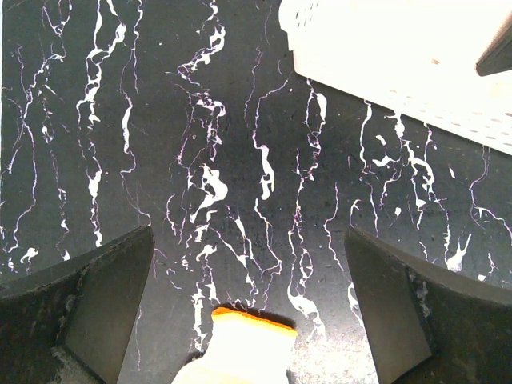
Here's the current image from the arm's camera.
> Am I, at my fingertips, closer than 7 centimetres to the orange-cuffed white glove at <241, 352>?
No
